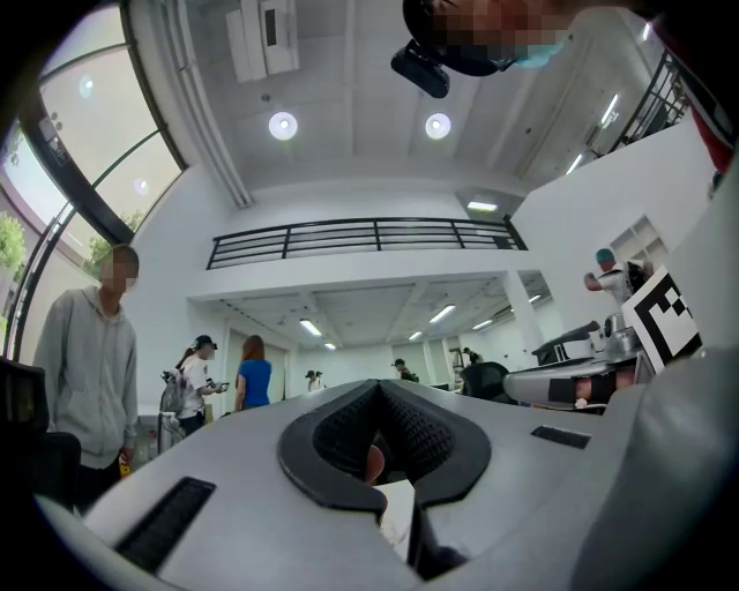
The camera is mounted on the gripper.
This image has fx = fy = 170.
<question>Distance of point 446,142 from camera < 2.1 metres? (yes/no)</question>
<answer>No</answer>
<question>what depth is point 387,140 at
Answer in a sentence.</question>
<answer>The distance from the camera to point 387,140 comes out to 3.37 metres.</answer>
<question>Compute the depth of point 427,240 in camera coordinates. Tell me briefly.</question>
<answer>Along the camera's viewing axis, point 427,240 is 2.83 metres out.</answer>
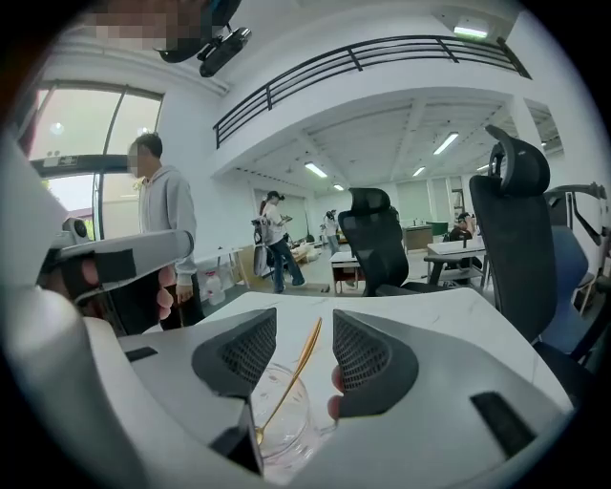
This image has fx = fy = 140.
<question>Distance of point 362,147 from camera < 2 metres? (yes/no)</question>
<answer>No</answer>
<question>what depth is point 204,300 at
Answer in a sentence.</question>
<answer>The distance from the camera to point 204,300 comes out to 2.04 metres.</answer>
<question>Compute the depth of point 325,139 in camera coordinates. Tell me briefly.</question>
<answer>Along the camera's viewing axis, point 325,139 is 2.38 metres out.</answer>
